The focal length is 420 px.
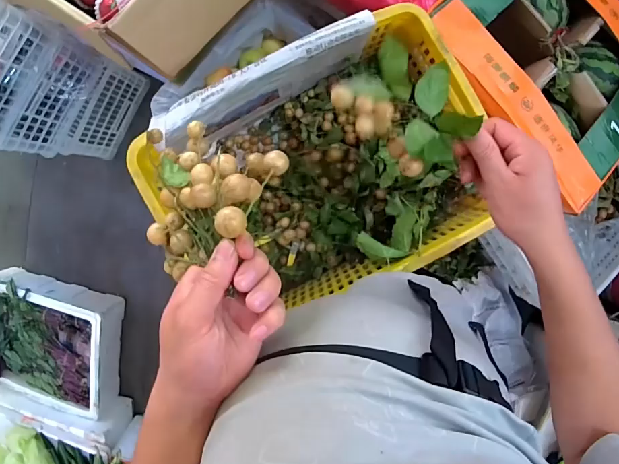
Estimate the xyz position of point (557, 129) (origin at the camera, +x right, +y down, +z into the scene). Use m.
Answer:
(0.430, -0.185, 0.612)

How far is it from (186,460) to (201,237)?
0.19m

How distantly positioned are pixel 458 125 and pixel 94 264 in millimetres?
1520

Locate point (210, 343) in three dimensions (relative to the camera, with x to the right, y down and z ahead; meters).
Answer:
(-0.072, 0.080, 0.287)

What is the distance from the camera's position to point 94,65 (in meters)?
1.01

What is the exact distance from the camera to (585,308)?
0.31 m

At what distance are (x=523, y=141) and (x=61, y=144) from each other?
4.069 ft

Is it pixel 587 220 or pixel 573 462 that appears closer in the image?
pixel 573 462

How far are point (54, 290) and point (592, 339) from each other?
5.089ft

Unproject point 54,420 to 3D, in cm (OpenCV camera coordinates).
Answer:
(-94.9, 68.5, 120.5)

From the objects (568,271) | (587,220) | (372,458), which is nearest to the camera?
(372,458)

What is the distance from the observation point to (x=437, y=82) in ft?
1.15

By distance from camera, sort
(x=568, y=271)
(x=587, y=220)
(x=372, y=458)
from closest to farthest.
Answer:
(x=372, y=458) → (x=568, y=271) → (x=587, y=220)

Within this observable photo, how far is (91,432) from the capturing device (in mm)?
1197

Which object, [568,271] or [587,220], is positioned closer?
[568,271]

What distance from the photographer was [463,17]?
59.0cm

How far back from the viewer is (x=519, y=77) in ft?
1.94

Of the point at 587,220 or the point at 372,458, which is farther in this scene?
the point at 587,220

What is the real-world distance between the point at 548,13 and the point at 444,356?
0.72m

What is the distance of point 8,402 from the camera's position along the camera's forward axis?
1.24 meters

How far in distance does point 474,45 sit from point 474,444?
59.8cm

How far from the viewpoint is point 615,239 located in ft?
3.11

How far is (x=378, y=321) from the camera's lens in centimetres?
34.1
